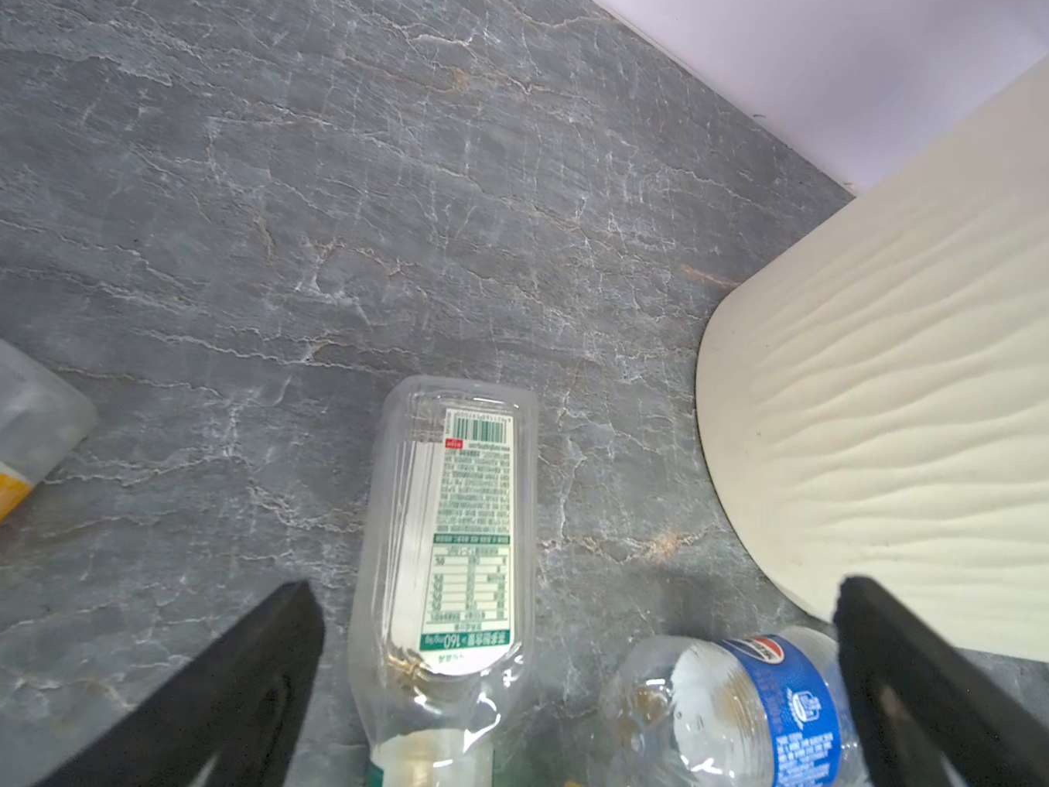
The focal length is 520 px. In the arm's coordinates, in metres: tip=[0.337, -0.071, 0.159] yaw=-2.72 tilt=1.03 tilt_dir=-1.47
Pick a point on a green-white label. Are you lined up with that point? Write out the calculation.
Green-white label: pixel (449, 542)
Going straight down, the gripper lands at: (425, 616)
Offset right in the picture ~ 0.005 m
Offset up in the picture ~ 0.019 m
Picture right, in the arm's axes = (cos(yaw), sin(yaw)) = (cos(-2.72), sin(-2.72)) = (-0.912, -0.409)
Picture up, in the arm's axes = (-sin(yaw), cos(yaw)) = (0.409, -0.912)
Move = offset right * picture right + offset up * picture up = 0.005 * (-0.912, -0.409) + 0.019 * (0.409, -0.912) = (0.003, -0.019) m
Target = tip + move = (0.337, -0.071) + (0.003, -0.019) = (0.340, -0.090) m
Distance to move = sqrt(0.003**2 + (-0.019)**2) = 0.019 m
Lined up (within 0.02 m)? 0.019 < 0.02, so yes
